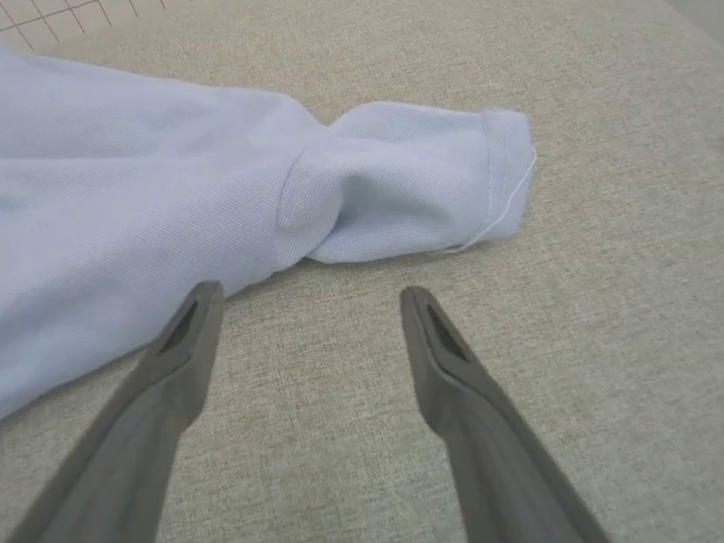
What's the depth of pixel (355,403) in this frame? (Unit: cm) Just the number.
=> 15.6
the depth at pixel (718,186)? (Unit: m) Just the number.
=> 0.205
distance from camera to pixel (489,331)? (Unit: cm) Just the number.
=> 17.1
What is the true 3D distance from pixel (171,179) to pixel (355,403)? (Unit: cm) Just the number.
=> 10.6
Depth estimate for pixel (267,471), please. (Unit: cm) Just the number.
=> 14.3
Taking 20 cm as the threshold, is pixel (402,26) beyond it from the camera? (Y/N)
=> Y
